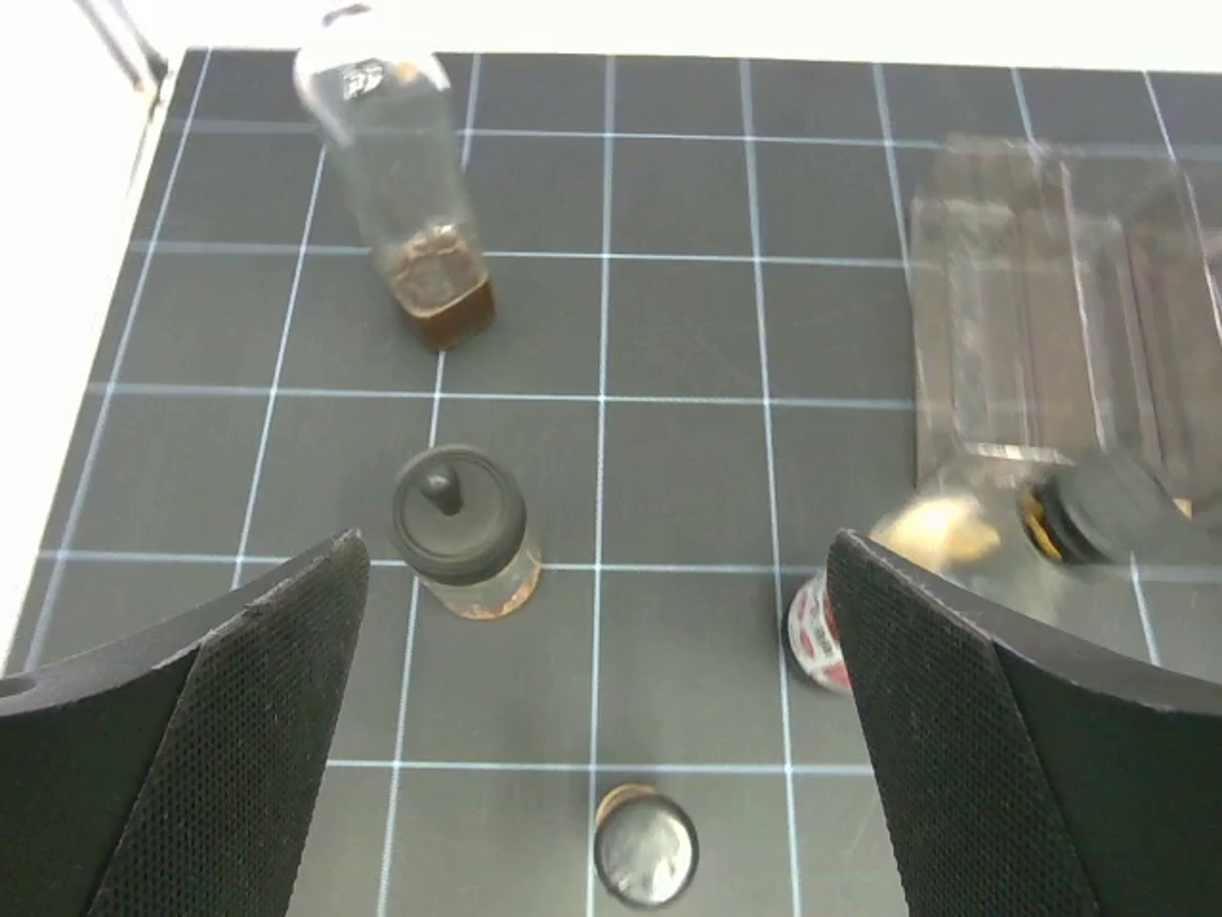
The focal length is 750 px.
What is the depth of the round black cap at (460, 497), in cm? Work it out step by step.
True size ≈ 6.2 cm
Edge pixels: (460, 446), (460, 585)
Apparent size = 585 - 446 = 139 px
Depth = focal length * true size / apparent size = 750 * 6.2 / 139 = 33.5 cm
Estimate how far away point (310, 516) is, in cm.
44.1
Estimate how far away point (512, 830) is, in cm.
38.3
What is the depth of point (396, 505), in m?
0.331
